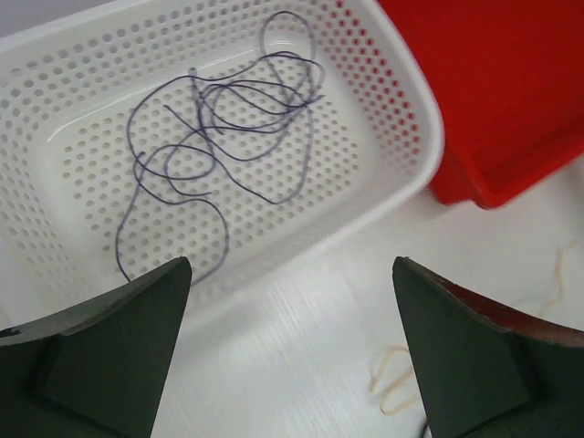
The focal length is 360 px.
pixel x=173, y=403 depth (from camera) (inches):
12
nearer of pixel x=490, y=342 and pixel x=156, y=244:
pixel x=490, y=342
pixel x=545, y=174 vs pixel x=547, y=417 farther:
pixel x=545, y=174
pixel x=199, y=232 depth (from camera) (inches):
13
